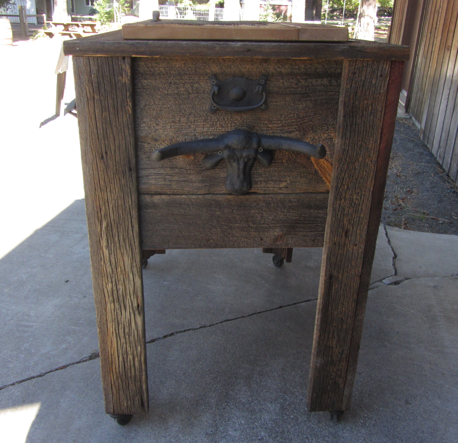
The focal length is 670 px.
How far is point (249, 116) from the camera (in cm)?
130.8
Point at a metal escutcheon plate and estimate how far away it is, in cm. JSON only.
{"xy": [237, 94], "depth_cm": 126.6}
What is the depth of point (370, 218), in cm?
139.2
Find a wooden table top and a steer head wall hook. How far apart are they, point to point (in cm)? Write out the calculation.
Wooden table top: at (231, 49), depth ≈ 122.4 cm
Steer head wall hook: at (239, 154), depth ≈ 131.0 cm
Gap in the image plane ≈ 18.4 cm
Depth gap = 131.0 - 122.4 = 8.6 cm
Total distance = √(gap in the image plane² + depth gap²) = √(18.4² + 8.6²) = 20.3 cm
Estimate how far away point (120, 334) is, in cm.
146.1
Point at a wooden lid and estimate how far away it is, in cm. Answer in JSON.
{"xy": [234, 30], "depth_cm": 124.7}
